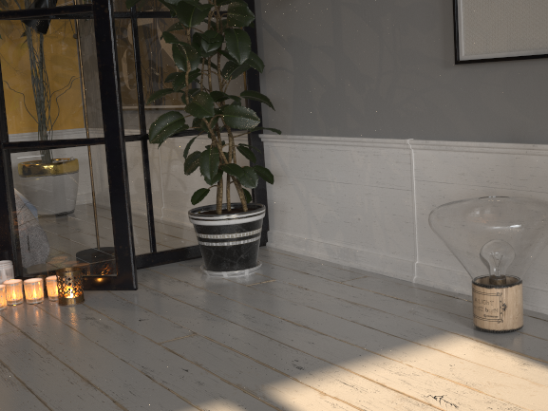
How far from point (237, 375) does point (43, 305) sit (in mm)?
1328

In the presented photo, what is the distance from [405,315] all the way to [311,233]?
3.91 feet

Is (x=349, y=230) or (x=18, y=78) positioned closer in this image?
(x=18, y=78)

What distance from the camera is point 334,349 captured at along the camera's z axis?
2.70 metres

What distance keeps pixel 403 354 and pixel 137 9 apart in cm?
223

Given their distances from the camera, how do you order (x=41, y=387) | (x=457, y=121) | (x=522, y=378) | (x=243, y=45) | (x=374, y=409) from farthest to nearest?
(x=243, y=45)
(x=457, y=121)
(x=41, y=387)
(x=522, y=378)
(x=374, y=409)

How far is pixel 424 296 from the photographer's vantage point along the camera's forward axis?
326cm

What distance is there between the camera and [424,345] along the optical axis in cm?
268

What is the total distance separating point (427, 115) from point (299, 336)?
1.07 meters

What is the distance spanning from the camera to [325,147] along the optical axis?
13.0 feet

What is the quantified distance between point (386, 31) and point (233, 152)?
3.08 feet

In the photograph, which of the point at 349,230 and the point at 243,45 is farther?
the point at 349,230

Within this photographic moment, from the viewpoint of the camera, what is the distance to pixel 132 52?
4.00 metres

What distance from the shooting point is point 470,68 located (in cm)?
310

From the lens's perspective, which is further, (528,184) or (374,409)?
(528,184)

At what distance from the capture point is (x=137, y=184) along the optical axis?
4.07 meters

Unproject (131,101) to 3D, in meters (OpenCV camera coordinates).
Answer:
(-0.68, -0.50, 4.02)

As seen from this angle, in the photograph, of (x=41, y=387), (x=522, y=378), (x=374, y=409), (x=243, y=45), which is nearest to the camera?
(x=374, y=409)

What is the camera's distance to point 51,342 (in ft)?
9.83

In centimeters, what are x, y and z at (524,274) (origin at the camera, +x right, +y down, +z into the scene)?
(90, 25, 301)

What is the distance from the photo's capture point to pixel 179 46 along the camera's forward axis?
343 cm

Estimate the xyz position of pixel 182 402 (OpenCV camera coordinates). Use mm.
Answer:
(-251, 545, 2336)

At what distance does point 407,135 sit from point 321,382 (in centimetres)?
137
